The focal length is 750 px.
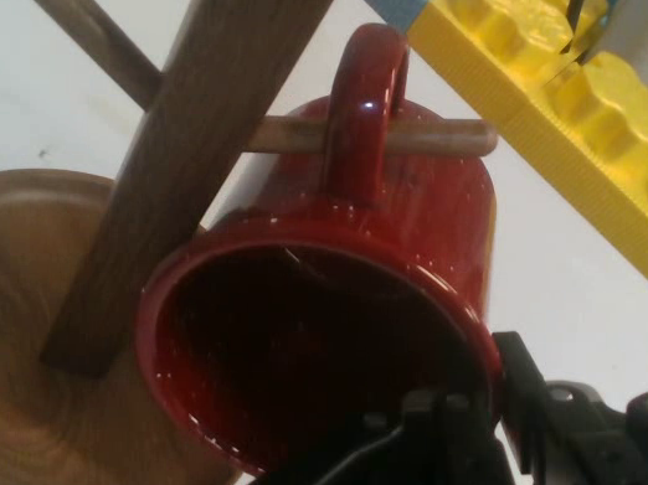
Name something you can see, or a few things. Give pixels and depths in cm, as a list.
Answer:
- red mug (322, 326): 23.5 cm
- handle (359, 104): 15.8 cm
- mug tree (198, 142): 17.7 cm

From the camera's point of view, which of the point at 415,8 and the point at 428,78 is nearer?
the point at 428,78

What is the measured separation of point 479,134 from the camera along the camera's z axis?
0.18m

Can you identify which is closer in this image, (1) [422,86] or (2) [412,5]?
(1) [422,86]

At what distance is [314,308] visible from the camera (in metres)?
0.24

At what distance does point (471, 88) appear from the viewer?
75.6 cm

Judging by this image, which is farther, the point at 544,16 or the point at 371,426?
the point at 544,16

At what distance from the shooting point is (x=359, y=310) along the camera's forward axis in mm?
237

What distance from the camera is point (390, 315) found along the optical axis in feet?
0.77

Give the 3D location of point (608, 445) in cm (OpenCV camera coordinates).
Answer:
(4.3, 3.1, 11.2)

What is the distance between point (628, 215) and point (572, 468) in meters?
0.66

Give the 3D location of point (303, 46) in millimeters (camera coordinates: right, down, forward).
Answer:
(-4, -41, 158)

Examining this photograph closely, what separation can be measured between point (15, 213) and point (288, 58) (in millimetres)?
170

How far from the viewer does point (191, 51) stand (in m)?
0.16

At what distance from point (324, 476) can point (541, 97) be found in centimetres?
68.4

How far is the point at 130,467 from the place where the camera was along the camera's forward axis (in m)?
0.25

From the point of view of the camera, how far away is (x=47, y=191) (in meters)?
0.30

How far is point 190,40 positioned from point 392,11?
638 millimetres
